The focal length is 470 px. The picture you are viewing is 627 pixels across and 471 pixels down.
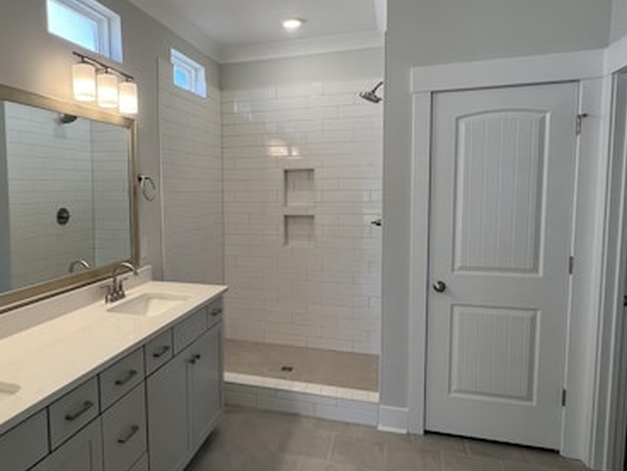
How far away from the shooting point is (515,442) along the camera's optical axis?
9.20 feet

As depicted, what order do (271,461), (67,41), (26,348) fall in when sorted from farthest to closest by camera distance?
(271,461) → (67,41) → (26,348)

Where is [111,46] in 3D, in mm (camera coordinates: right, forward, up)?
(-1114, 2408, 1035)

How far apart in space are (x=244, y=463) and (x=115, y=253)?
1317mm

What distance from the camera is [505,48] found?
2548mm

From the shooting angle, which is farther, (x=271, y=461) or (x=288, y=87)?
(x=288, y=87)

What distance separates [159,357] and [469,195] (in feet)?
5.88

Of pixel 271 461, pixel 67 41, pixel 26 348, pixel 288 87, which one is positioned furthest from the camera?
pixel 288 87

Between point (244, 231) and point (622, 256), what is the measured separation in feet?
8.45

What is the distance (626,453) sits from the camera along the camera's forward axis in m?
2.85

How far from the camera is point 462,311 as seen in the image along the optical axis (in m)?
2.74

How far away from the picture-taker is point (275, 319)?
4.06 meters

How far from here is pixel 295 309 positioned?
403cm

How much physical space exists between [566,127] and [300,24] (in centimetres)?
186

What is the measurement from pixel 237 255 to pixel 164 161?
1.31 m

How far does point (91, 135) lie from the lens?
7.30 feet

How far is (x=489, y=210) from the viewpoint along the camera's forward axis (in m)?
2.65

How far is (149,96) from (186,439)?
1.95 metres

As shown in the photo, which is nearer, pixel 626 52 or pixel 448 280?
pixel 626 52

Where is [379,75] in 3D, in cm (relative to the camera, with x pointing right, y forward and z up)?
(47, 373, 124)

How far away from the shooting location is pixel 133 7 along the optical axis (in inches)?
99.8

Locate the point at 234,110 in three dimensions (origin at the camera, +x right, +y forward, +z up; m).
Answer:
(-0.70, 3.93, 1.07)

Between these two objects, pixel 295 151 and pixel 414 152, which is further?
pixel 295 151
